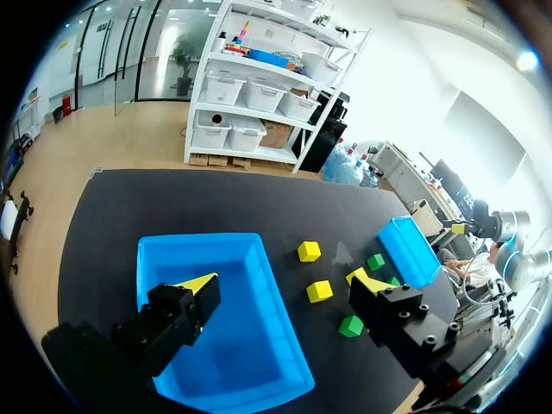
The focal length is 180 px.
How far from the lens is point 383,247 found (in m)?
0.476

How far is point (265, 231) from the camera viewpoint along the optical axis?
0.352 meters

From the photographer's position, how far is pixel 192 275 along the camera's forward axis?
9.30 inches

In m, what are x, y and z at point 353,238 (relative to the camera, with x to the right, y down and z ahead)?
(0.179, 0.072, 0.447)

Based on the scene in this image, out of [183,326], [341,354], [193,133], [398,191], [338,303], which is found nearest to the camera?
[183,326]

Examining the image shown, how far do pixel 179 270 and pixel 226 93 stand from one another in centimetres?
128.7

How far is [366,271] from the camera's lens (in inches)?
15.25

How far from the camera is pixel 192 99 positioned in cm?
101.8

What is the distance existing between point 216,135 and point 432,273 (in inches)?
62.35

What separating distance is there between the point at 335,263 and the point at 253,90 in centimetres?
129.7

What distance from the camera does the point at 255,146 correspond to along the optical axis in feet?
4.950

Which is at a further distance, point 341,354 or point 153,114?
point 153,114

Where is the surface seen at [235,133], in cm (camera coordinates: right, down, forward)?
(-39.7, -63.5, 135.6)

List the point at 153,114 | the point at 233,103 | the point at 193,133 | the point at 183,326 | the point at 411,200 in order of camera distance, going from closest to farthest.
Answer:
the point at 183,326 → the point at 233,103 → the point at 193,133 → the point at 153,114 → the point at 411,200

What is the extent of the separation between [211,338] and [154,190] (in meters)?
0.295

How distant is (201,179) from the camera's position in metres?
0.373

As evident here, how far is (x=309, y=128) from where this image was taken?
4.930ft

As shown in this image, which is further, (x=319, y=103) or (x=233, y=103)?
(x=319, y=103)

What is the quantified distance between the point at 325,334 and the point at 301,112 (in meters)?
1.549

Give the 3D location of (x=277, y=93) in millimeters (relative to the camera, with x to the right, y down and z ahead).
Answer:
(-55, -896, 1182)

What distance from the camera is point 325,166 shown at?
200.4 cm

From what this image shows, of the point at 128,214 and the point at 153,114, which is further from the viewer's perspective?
the point at 153,114

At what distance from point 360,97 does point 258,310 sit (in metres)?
2.790
